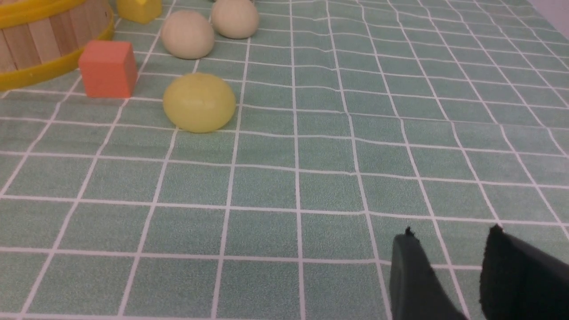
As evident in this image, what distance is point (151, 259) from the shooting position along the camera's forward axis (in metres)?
0.24

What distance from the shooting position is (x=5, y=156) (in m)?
0.29

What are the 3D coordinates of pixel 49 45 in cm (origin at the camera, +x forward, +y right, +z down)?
(34.6, -20.8, -10.5)

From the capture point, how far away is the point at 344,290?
0.23 m

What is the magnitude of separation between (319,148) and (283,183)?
1.97 inches

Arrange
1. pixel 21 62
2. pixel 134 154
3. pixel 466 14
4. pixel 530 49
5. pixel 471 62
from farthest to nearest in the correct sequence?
pixel 466 14 > pixel 530 49 > pixel 471 62 > pixel 21 62 > pixel 134 154

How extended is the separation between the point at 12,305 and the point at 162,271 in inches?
3.00

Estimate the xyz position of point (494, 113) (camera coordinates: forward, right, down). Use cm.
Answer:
(38.2, 19.0, -5.1)

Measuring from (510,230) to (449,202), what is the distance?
4.2cm

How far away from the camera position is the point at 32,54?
1.114 feet

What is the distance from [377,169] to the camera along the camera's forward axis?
31.1 centimetres

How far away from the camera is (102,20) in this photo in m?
0.40

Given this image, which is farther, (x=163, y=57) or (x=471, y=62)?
(x=471, y=62)

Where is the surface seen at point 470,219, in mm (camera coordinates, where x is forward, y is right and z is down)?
(282, 124, 36)

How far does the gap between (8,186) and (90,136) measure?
0.07 m

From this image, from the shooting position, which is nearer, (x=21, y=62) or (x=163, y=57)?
(x=21, y=62)

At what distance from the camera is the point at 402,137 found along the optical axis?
34.4cm

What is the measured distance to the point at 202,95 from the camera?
0.31 m

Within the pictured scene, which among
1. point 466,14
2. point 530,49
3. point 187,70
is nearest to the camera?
point 187,70

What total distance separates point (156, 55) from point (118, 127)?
116 millimetres

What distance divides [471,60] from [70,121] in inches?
16.09

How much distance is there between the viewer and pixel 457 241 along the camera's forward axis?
26.7cm

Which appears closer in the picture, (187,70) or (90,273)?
(90,273)
